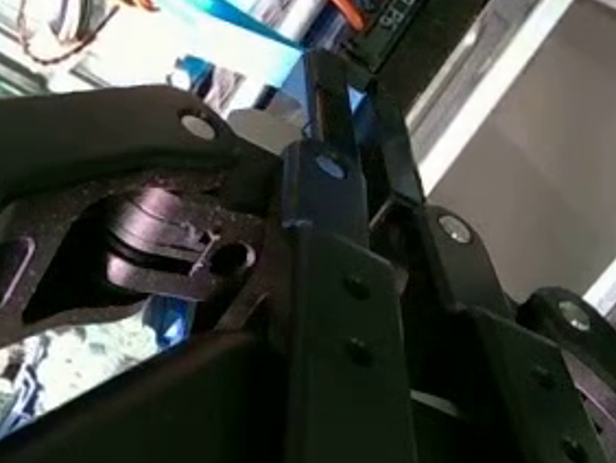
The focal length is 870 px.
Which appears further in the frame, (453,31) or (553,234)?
(553,234)

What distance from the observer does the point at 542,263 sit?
0.24 m

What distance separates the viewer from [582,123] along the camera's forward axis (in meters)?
0.25

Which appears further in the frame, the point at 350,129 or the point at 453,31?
the point at 453,31

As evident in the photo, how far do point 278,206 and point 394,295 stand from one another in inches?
0.87

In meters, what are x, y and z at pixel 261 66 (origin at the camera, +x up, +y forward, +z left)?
(0.032, 0.165, 0.009)

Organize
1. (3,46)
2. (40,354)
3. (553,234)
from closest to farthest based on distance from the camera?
(553,234) → (3,46) → (40,354)

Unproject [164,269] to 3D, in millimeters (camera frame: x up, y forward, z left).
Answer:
(-5, 118, 20)

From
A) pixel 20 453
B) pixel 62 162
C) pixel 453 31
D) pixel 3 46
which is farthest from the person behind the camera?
pixel 3 46

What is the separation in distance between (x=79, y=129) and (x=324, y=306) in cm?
3.5

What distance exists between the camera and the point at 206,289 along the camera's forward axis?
0.12 metres

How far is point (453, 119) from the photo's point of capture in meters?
0.17

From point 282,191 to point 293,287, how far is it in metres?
0.03

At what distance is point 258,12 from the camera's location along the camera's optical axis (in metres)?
0.22

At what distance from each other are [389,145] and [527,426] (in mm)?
62

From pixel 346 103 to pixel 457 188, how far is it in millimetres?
184

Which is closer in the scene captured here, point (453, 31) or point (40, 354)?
point (453, 31)

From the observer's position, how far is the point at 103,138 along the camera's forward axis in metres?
0.10

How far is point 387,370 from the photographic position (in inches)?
3.35

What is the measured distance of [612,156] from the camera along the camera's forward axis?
228mm

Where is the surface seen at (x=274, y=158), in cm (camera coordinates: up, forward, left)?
(1.1, 12.6, 0.5)

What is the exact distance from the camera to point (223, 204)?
0.374ft
